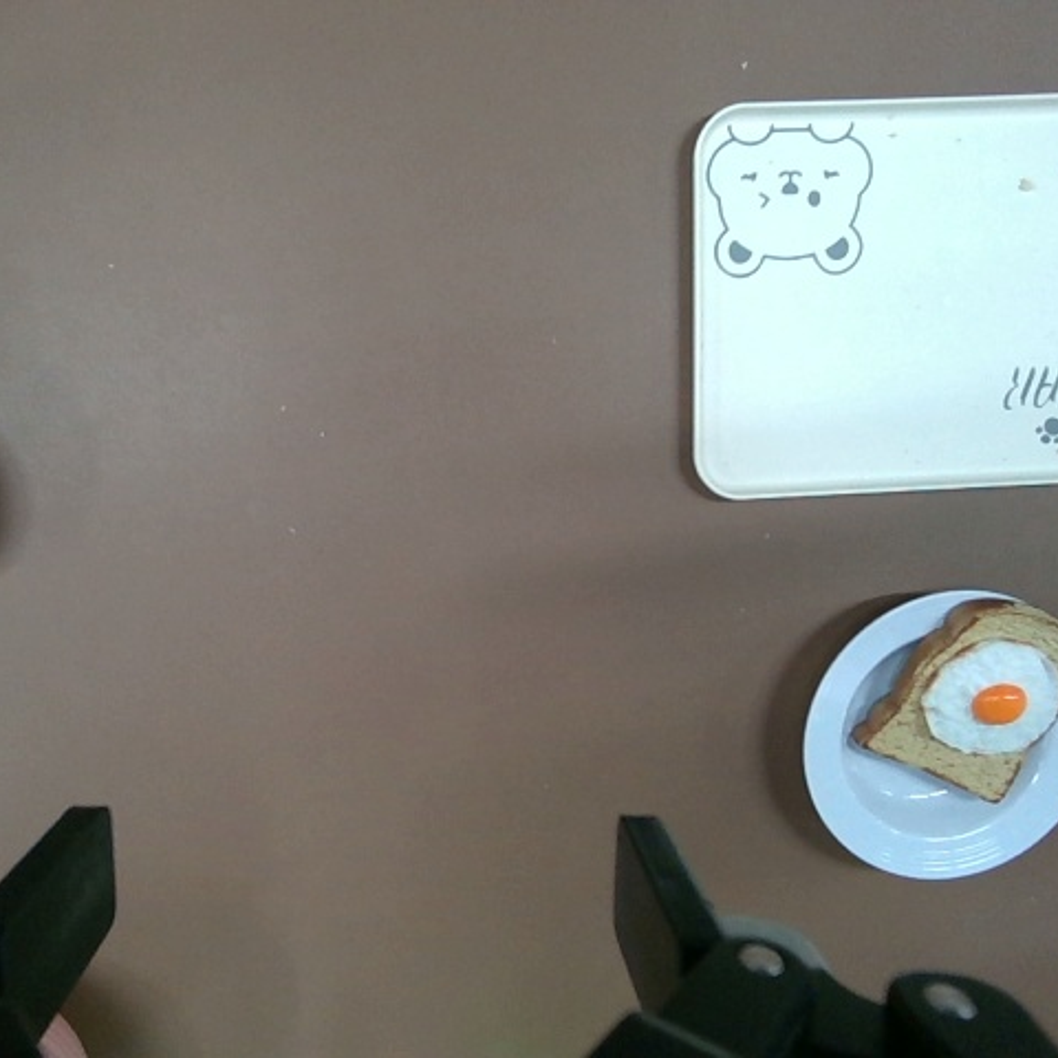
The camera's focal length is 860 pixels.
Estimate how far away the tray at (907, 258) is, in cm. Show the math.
True size ≈ 26.6 cm
Opposite edges: (907, 100), (907, 488)
Size in pixels = 488 - 100 = 388 px
Distance from the camera = focal length · true size / size in pixels = 860 · 26.6 / 388 = 59.0 cm
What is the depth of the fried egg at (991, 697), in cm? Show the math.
True size ≈ 7.9 cm
Opposite edges: (985, 642), (999, 753)
Size in pixels = √((999 - 985)² + (753 - 642)²) = 112 px
Distance from the camera = focal length · true size / size in pixels = 860 · 7.9 / 112 = 60.7 cm
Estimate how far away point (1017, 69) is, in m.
0.580
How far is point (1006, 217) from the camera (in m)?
0.592
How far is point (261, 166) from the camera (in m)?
0.569
